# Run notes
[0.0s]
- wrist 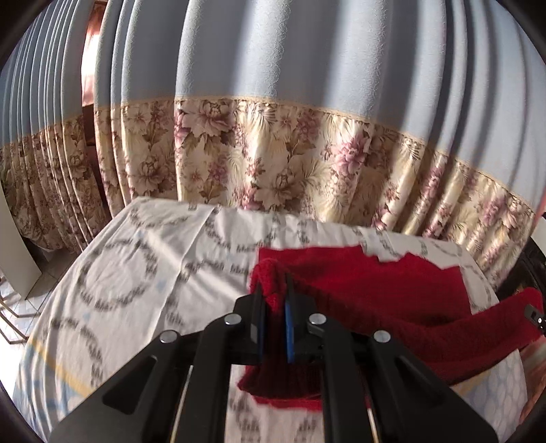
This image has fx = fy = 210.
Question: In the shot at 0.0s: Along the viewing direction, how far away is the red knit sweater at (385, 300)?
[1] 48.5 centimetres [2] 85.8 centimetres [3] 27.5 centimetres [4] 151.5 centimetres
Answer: 3

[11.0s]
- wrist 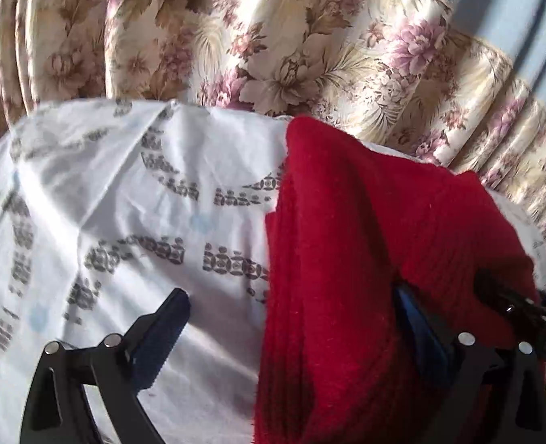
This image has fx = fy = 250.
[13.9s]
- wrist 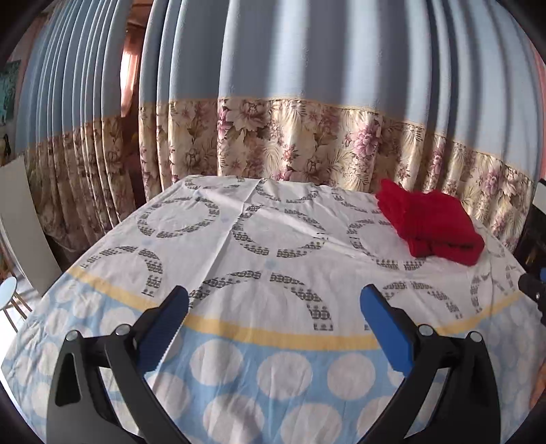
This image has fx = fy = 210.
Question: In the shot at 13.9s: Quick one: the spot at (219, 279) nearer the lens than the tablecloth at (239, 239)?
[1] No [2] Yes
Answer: 2

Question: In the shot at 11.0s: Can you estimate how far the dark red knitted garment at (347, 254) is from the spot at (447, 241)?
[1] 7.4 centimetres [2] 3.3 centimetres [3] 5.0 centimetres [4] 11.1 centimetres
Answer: 1

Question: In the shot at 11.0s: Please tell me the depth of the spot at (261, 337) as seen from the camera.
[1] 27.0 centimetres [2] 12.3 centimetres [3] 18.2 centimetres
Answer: 2

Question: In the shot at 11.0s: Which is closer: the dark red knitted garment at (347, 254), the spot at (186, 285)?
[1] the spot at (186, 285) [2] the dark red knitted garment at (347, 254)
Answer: 2

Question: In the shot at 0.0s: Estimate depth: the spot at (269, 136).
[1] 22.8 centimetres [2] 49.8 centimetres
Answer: 2

